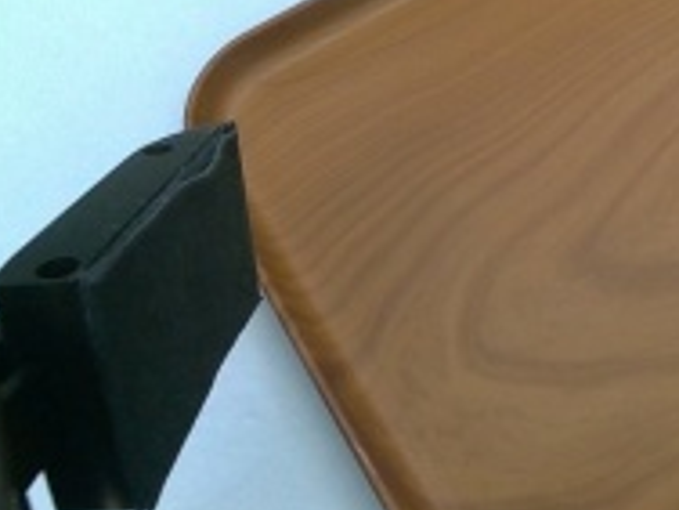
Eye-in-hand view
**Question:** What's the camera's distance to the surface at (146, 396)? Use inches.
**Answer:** 3.4 in

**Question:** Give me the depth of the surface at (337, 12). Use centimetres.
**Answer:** 26.0 cm

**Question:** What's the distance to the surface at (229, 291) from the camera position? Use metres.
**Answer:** 0.108 m

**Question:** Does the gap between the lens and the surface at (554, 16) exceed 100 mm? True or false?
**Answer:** true

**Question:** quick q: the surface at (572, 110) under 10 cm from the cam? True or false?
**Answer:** false

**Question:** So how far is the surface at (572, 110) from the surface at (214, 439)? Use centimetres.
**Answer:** 13.5 cm

